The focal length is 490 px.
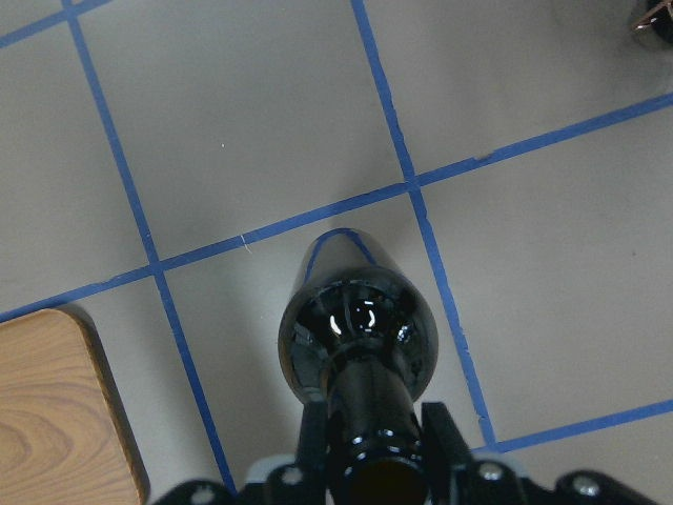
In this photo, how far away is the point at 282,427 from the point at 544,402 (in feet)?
0.758

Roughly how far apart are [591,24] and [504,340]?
26.4cm

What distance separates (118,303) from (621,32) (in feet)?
1.603

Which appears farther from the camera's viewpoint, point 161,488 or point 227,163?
point 161,488

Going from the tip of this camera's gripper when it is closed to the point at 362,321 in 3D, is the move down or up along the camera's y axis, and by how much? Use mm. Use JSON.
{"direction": "up", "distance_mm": 29}

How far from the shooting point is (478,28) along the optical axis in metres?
0.394

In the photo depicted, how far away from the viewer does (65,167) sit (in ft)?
1.469

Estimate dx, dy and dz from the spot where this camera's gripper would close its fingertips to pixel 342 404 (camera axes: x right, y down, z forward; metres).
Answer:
(-0.011, -0.010, -0.003)

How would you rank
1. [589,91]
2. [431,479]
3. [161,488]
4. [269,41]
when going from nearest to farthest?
1. [431,479]
2. [589,91]
3. [269,41]
4. [161,488]

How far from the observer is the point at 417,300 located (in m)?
0.227

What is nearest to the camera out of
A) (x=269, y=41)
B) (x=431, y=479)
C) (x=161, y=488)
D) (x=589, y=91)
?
(x=431, y=479)

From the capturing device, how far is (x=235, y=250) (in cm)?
43.5

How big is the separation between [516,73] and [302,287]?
27.6cm

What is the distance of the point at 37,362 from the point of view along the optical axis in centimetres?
46.6

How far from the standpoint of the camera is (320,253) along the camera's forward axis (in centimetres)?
32.9

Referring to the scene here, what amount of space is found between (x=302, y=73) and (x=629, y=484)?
44.8 cm

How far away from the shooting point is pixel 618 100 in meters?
0.385

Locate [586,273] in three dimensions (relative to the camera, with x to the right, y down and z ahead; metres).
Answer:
(0.201, 0.020, 0.400)

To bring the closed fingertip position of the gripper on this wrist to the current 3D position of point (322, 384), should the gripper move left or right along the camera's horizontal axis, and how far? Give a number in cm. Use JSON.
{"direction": "left", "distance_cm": 1.9}

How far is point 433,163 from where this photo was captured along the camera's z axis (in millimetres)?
407

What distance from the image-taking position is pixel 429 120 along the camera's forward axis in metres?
0.405

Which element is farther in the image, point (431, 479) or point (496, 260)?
point (496, 260)

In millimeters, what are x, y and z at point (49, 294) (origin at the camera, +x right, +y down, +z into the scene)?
(-278, 43, 461)

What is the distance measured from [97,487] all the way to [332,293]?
402 mm

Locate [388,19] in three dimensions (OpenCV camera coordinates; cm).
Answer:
(3.8, -19.0, 40.1)

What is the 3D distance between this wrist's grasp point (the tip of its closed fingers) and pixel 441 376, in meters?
0.277
